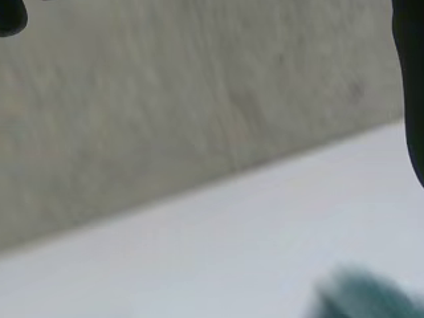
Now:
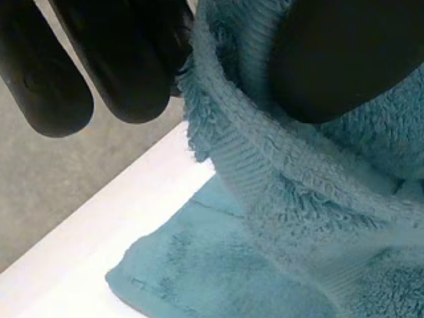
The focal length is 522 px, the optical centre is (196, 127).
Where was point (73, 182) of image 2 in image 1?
[2, 233]
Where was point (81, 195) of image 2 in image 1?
[4, 247]
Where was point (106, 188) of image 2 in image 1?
[29, 250]
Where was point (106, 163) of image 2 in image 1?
[38, 227]
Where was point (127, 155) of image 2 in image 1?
[60, 227]
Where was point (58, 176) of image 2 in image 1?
out of view
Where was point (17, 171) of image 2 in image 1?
out of view
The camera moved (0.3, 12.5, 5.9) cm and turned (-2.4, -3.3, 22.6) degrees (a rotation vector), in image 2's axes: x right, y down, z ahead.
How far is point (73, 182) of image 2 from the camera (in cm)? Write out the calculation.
Match in image 1: (2, 233)
Lens distortion: small
With the camera's turn undone = (2, 233) rotated by (2.4, 3.3, -22.6) degrees = (86, 268)
Parallax in y = 268 - 182 = 86 px
Pixels from centre = 268 - 127 = 141 px
Depth = (focal length · move down - pixels from centre · move ahead) / parallax = (522 · 12.5 - 141 · 5.9) / 86 = (6525 - 831.9) / 86 = 5693.1 / 86 = 66.2 cm
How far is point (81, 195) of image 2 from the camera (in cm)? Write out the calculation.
Match in image 1: (4, 247)
Lens distortion: small
With the camera's turn undone = (4, 247) rotated by (2.4, 3.3, -22.6) degrees = (93, 280)
Parallax in y = 280 - 195 = 85 px
Pixels from centre = 280 - 127 = 153 px
Depth = (focal length · move down - pixels from centre · move ahead) / parallax = (522 · 12.5 - 153 · 5.9) / 85 = (6525 - 902.7) / 85 = 5622.3 / 85 = 66.1 cm
